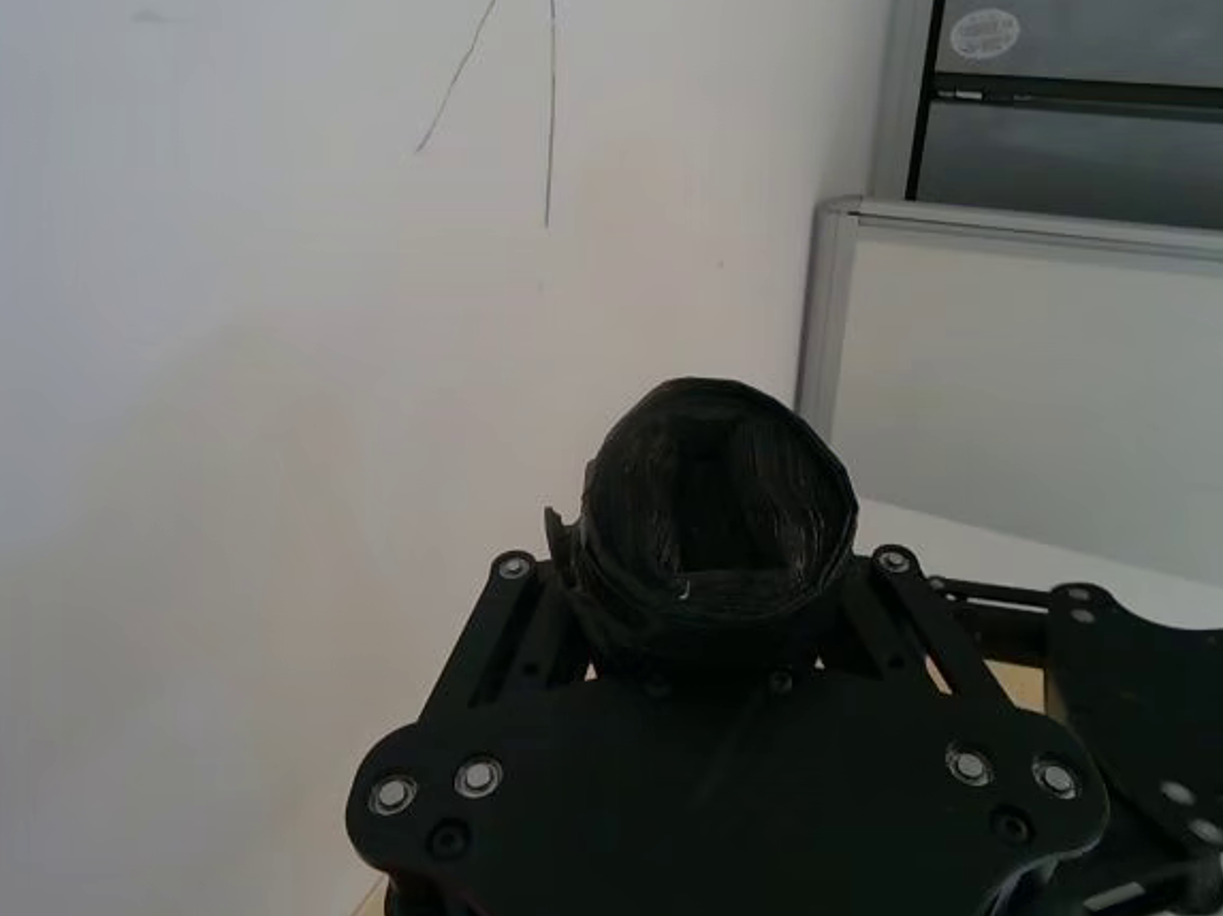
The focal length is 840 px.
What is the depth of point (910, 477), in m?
1.049
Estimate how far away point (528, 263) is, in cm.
37.9
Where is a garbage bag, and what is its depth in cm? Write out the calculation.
Pixel: (716, 515)
Opposite edges: (702, 378), (702, 675)
Span in pixels = 675 - 378 = 297 px
Actual span ~ 5.0 cm
Distance from the camera = focal length * actual span / span in pixels = 840 * 5.0 / 297 = 14.1 cm
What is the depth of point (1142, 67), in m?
1.160
